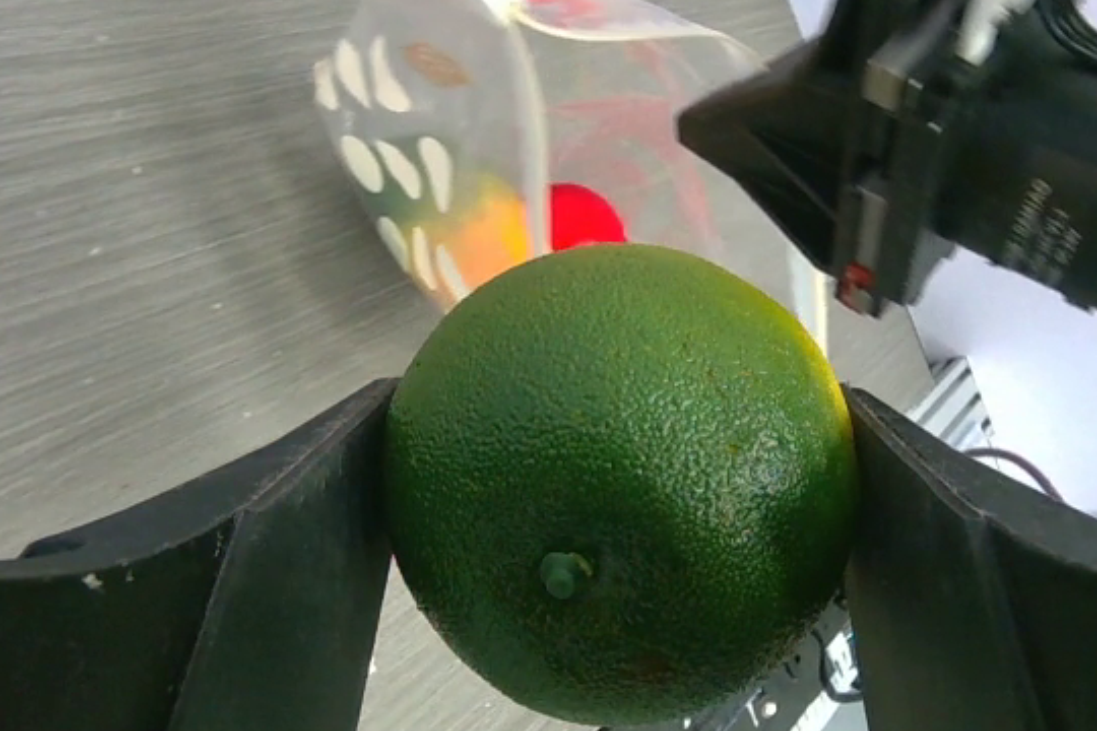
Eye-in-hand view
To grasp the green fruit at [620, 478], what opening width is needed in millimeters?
Looks like 68 millimetres.
